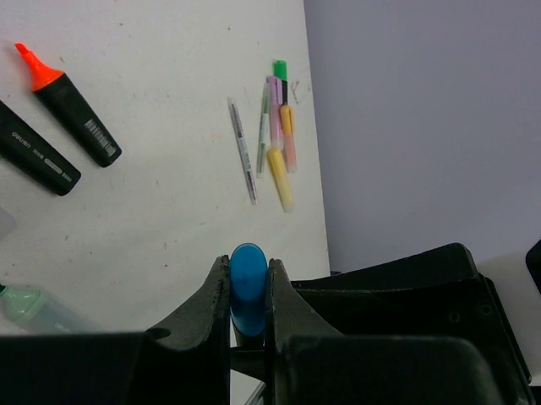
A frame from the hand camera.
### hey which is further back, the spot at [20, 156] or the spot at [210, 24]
spot at [210, 24]

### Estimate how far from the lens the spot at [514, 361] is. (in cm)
13.6

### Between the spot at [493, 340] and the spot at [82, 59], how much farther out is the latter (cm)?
12.2

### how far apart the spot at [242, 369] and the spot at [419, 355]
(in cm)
14.4

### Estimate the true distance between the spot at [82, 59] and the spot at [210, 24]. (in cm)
19.0

